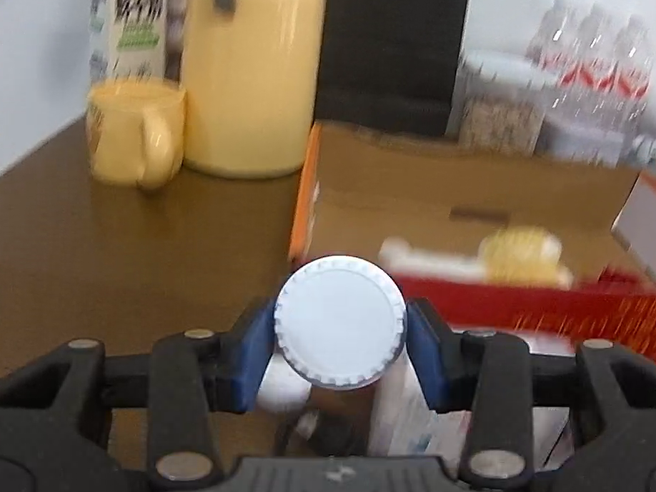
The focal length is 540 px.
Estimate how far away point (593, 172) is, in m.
0.48
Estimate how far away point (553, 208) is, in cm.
49.7
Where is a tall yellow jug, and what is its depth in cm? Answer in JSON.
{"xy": [260, 46], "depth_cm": 47.9}
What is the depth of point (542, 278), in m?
0.29
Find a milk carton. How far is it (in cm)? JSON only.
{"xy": [131, 9], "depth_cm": 53.8}
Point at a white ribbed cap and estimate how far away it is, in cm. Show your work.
Location: (340, 322)
Opposite edges: (336, 391), (343, 256)
Apparent size = sqrt((343 - 336)**2 + (391 - 256)**2) = 135 px
True size ~ 3.5 cm
Distance from the camera = focal length * true size / apparent size = 540 * 3.5 / 135 = 14.0 cm
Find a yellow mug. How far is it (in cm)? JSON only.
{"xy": [133, 138], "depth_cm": 44.7}
